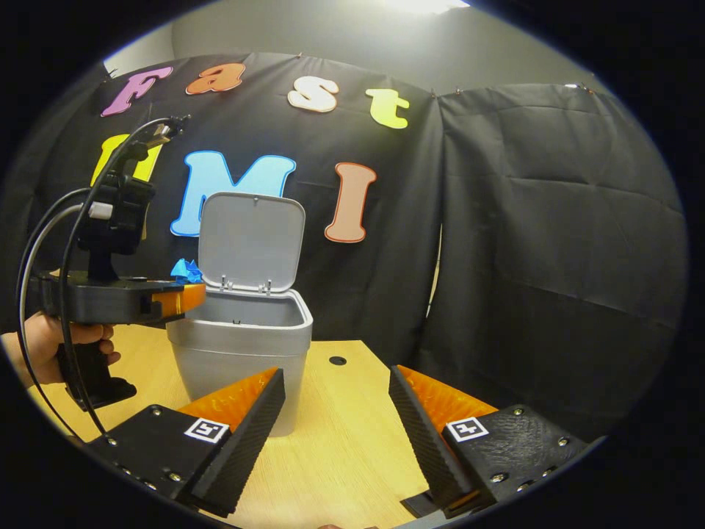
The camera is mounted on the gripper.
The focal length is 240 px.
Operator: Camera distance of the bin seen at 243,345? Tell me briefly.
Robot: Depth: 0.234 m.
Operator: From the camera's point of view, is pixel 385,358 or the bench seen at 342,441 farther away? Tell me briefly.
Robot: I'd go with pixel 385,358.
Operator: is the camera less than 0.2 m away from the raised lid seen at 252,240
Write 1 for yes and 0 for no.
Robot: 0
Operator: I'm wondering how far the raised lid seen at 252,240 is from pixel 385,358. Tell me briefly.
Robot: That's roughly 0.802 m.
